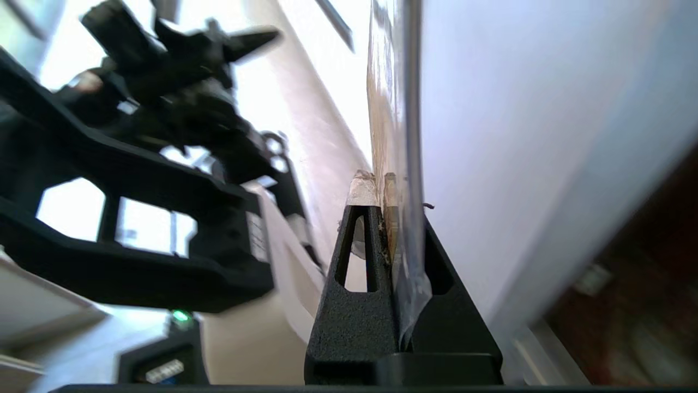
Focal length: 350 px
For this image, determine the depth of the spot at pixel 485,189. Answer in cm. A rough figure will do. Number only.
Answer: 76
whats closer to the camera the spot at pixel 505,247 or the spot at pixel 498,150
Answer: spot at pixel 498,150
I want to know how far the spot at pixel 609,29 is from the camera. Answer in cm. A rough figure will do. Number only.
Answer: 38
The spot at pixel 349,170 and the spot at pixel 543,196: which of them is farther from the lens?
Answer: spot at pixel 349,170
Can you tell how far the spot at pixel 498,154 is from the camera (cm)? A rough figure will do. Number only.
Answer: 67
Work out how far the spot at pixel 543,196 is from the spot at pixel 498,154. Answer in cm. A rough figure will do. Number only.
Answer: 12
